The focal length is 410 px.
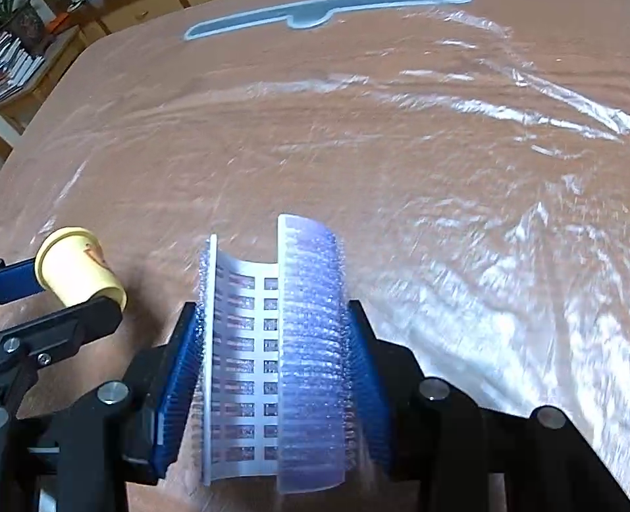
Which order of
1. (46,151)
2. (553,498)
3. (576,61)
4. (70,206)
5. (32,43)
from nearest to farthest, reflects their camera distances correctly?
1. (553,498)
2. (576,61)
3. (70,206)
4. (46,151)
5. (32,43)

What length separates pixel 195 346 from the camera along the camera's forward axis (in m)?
0.10

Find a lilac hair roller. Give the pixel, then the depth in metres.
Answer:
[288,355], 0.111 metres

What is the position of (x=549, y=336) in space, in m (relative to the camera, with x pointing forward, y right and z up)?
(0.139, 0.093, -0.033)

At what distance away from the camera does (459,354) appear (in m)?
0.15

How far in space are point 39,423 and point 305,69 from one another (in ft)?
0.82

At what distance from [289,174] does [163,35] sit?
0.27 m

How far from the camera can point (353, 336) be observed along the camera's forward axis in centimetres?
11.2

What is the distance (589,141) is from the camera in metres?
0.17

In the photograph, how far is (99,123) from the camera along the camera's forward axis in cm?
30.4

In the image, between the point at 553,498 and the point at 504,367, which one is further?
the point at 504,367

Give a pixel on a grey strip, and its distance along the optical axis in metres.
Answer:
(327, 10), 0.281 metres

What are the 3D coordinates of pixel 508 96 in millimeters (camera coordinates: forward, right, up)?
(195, 110, 85)

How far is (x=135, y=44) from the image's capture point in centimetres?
36.5

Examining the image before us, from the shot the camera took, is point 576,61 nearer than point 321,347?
No

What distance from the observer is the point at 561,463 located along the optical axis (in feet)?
0.20

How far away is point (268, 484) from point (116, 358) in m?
0.10

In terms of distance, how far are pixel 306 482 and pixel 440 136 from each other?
0.17m

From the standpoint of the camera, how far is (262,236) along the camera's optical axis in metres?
0.20
